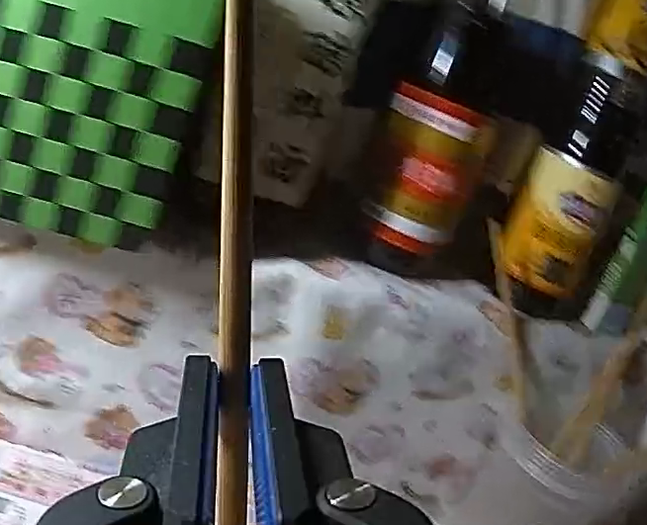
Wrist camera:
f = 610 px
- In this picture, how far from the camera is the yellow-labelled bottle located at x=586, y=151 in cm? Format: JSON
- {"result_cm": 34.1}
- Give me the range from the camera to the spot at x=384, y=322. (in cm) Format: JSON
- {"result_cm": 32.3}
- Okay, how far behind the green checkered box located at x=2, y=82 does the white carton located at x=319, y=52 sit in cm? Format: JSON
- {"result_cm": 8.0}
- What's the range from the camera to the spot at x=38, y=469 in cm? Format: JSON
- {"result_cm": 28.9}
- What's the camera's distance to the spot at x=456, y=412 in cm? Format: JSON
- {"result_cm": 36.8}
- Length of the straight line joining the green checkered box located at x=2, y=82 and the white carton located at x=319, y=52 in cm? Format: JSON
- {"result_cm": 14.8}
